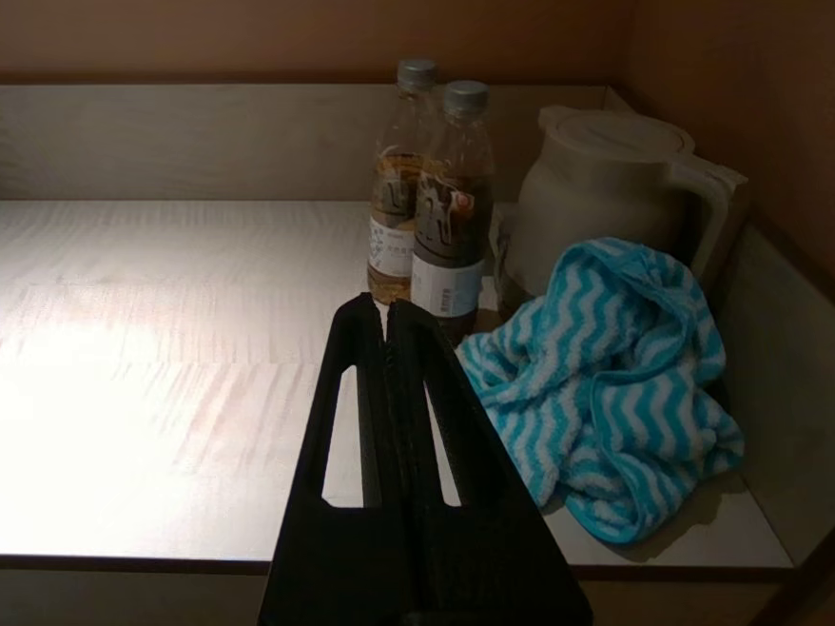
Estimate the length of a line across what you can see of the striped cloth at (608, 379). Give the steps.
True span ≈ 18.8 cm
Opposite edges: (552, 275), (678, 507)
Span in pixels = sqrt((678 - 552)^2 + (507 - 275)^2) = 264 px
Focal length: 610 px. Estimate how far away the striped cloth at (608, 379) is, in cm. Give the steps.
Distance from the camera = focal length * true span / span in pixels = 610 * 18.8 / 264 = 43.4 cm
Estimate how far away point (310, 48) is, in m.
0.742
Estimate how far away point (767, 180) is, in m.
0.466
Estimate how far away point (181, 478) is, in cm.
47.8
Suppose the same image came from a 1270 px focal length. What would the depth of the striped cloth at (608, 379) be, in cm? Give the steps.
Distance from the camera = focal length * true span / span in pixels = 1270 * 18.8 / 264 = 90.4 cm
